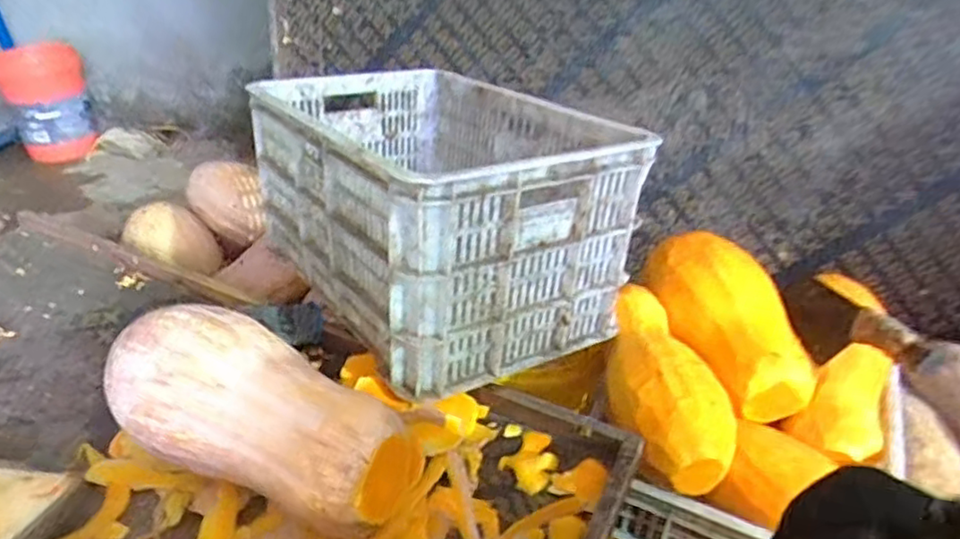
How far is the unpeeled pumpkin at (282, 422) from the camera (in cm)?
63.0
